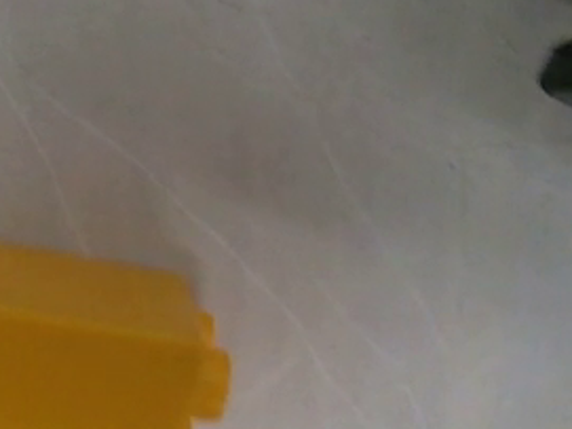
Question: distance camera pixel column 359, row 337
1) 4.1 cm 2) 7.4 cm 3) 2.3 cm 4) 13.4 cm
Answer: 4) 13.4 cm

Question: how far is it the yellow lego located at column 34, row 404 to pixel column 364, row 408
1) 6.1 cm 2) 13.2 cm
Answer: 1) 6.1 cm

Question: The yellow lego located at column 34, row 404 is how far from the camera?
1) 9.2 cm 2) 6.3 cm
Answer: 1) 9.2 cm

